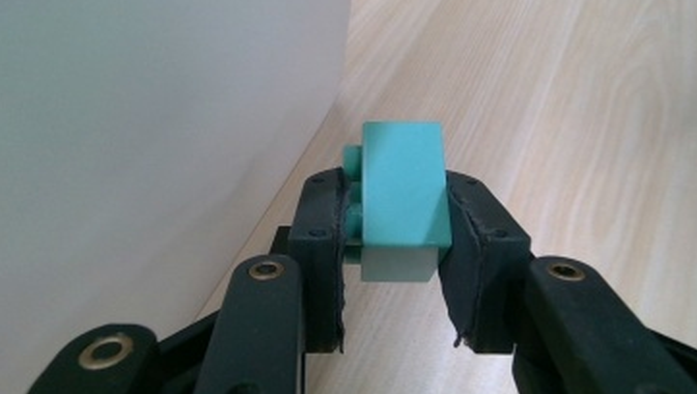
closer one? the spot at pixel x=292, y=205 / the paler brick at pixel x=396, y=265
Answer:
The paler brick at pixel x=396, y=265 is closest.
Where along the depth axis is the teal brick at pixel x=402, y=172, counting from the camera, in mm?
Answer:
90 millimetres from the camera.
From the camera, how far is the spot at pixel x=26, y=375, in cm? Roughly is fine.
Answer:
The camera is 7 centimetres from the spot at pixel x=26, y=375.
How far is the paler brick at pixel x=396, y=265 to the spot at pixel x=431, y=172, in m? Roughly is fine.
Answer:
The distance is about 0.02 metres.
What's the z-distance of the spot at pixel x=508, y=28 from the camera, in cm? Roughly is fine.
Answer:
Close to 25 centimetres.
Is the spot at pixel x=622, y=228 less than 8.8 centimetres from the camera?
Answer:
No
